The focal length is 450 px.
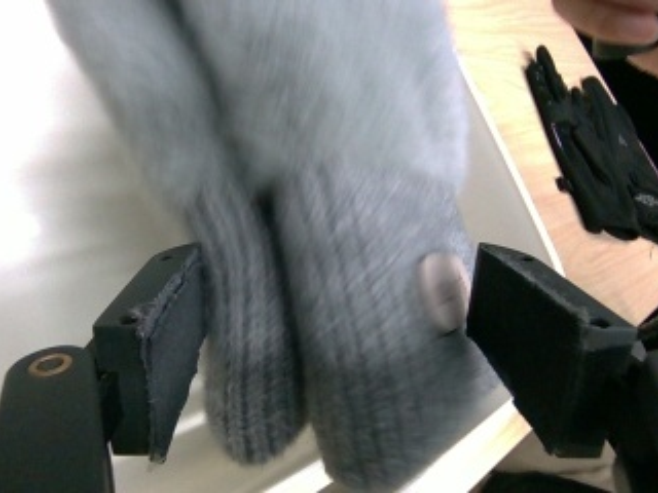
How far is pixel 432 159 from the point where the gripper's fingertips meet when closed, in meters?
0.038

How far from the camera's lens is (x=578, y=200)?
424 mm

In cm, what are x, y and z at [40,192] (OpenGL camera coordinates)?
(-11.3, 2.1, -16.8)

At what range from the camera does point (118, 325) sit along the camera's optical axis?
6.2 cm

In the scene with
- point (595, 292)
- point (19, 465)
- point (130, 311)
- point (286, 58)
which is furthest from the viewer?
point (595, 292)

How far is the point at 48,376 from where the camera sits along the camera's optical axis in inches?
2.21

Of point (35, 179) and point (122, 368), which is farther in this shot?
point (35, 179)

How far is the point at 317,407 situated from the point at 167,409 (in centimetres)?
4.7

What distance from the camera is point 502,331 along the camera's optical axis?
0.296 feet

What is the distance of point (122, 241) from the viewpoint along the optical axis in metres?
0.179

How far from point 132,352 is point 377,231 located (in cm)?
6.3

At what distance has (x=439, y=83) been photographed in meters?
0.117

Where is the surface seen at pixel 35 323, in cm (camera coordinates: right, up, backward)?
(-10.4, -2.7, -15.2)

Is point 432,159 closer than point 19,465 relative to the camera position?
No

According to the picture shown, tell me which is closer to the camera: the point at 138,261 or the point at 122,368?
the point at 122,368

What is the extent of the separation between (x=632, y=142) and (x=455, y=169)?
53.8 centimetres

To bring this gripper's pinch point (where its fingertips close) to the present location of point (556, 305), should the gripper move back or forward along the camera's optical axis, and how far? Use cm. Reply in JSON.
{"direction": "back", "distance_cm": 3.8}

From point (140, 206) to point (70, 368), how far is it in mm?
143

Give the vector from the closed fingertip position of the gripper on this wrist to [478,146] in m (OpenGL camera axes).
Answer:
(0.058, 0.048, -0.071)

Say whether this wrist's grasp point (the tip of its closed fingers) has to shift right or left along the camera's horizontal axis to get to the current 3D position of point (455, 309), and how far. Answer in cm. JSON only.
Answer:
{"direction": "right", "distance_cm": 2.5}

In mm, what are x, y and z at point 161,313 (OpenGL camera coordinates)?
(-27, -11, -69)

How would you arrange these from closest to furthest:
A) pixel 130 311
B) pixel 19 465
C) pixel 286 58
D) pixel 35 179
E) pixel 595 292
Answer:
1. pixel 19 465
2. pixel 130 311
3. pixel 286 58
4. pixel 35 179
5. pixel 595 292

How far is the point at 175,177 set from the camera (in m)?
0.108

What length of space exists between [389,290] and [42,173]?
5.85 inches

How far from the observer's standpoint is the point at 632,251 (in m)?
0.455

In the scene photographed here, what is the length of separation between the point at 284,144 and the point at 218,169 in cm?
1.8

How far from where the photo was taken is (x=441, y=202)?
0.116 meters
